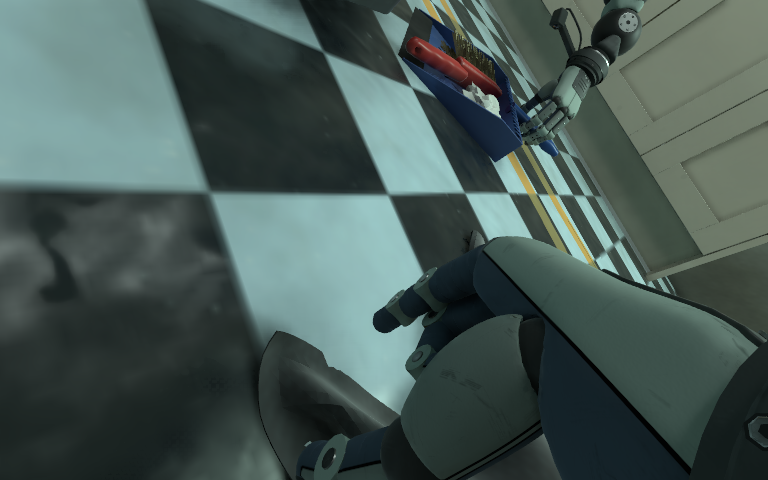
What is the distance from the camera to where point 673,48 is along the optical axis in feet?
3.46

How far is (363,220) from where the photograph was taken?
0.870ft

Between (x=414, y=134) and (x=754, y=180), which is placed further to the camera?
(x=754, y=180)

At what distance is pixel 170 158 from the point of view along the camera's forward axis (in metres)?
0.18

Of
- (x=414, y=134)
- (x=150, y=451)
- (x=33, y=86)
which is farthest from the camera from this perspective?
(x=414, y=134)

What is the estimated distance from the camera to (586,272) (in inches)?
3.26

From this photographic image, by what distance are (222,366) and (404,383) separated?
11.0 cm

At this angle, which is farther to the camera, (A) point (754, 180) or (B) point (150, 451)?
(A) point (754, 180)

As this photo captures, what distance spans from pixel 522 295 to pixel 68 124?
0.19 meters

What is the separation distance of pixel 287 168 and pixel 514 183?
0.44 m

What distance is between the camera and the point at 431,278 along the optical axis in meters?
0.15

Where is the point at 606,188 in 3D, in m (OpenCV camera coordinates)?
(0.748, -0.173, 1.235)

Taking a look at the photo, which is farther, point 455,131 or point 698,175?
point 698,175

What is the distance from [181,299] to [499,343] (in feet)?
0.44

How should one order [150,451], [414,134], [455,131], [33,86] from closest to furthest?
1. [150,451]
2. [33,86]
3. [414,134]
4. [455,131]

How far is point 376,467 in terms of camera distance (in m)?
0.09

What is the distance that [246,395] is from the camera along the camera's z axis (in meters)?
0.15

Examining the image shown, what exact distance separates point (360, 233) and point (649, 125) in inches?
47.87

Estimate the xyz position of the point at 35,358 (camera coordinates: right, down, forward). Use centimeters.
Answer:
(-11.0, 3.7, 11.6)

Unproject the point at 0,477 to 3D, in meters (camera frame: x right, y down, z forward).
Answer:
(-0.105, 0.065, 0.101)

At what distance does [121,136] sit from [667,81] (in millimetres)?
1371

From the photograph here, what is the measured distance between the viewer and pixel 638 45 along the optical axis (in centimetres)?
109.7

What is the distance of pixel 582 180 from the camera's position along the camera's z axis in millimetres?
1102
